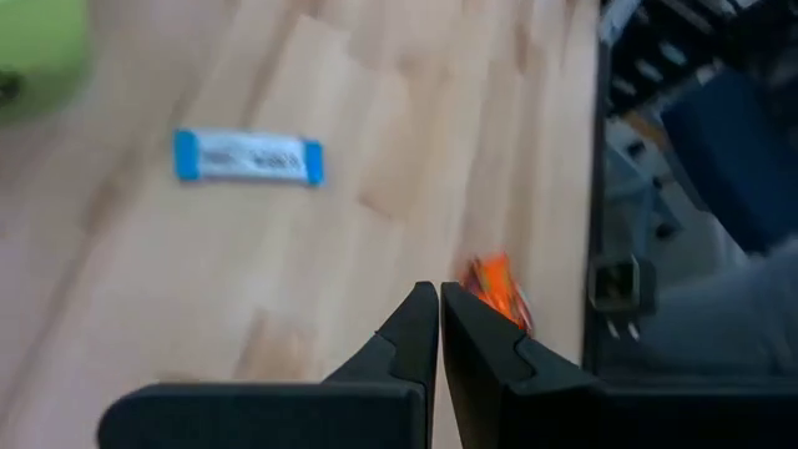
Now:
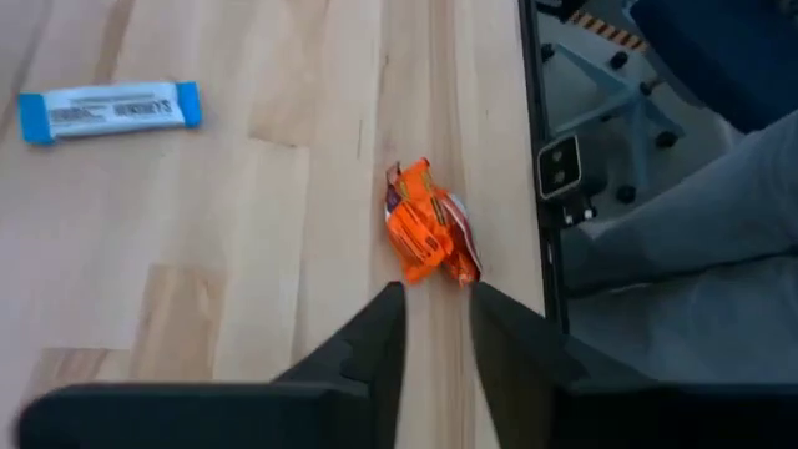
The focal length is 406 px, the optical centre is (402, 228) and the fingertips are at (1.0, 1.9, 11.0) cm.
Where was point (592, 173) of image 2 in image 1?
[646, 296]
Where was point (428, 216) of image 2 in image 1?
[503, 309]
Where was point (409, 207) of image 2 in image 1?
[488, 297]
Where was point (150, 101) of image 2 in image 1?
[283, 156]
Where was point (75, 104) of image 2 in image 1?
[224, 149]
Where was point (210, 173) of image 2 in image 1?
[319, 230]
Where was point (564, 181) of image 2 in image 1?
[617, 297]
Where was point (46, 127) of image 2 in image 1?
[196, 165]
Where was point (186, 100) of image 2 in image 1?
[311, 160]
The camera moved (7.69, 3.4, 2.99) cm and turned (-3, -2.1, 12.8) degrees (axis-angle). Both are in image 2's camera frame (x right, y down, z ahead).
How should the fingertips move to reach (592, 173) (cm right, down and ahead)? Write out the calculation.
In image 1: (646, 296)
Lens distortion: small
With the camera's turn undone = (646, 296) rotated by (3, 2.1, -12.8) degrees = (673, 218)
Parallax in x = 673 - 592 = 81 px
Pixels from centre = 673 - 402 = 271 px
Depth = (focal length · move right - pixels from centre · move ahead) / parallax = (406 · 7.69 - 271 · 2.99) / 81 = (3122.14 - 810.29) / 81 = 2311.85 / 81 = 28.5 cm
Right of the camera ≈ 13.5 cm
Down from the camera ≈ -3.9 cm
From the fingertips = (right, down, depth) - fingertips = (13.5, -3.9, 28.5) - (1.0, 1.9, 11.0) = (12.5, -5.8, 17.5) cm
Is that point where the fingertips would close? no
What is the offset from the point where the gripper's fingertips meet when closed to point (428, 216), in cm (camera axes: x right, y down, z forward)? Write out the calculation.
In image 1: (503, 309)
Lens distortion: small
With the camera's turn undone = (503, 309) rotated by (3, 2.1, -12.8) degrees = (531, 262)
Parallax in x = 531 - 428 = 103 px
Pixels from centre = 531 - 402 = 129 px
Depth = (focal length · move right - pixels from centre · move ahead) / parallax = (406 · 7.69 - 129 · 2.99) / 103 = (3122.14 - 385.71) / 103 = 2736.43 / 103 = 26.6 cm
Right of the camera = (x - centre x) · depth / focal length = (428 - 402) · 26.6 / 406 = 1.7 cm
Down from the camera = (y - centre y) · depth / focal length = (216 - 228) · 26.6 / 406 = -0.8 cm
From the fingertips = (right, down, depth) - fingertips = (1.7, -0.8, 26.6) - (1.0, 1.9, 11.0) = (0.7, -2.7, 15.6) cm
Is that point where the fingertips would close? no
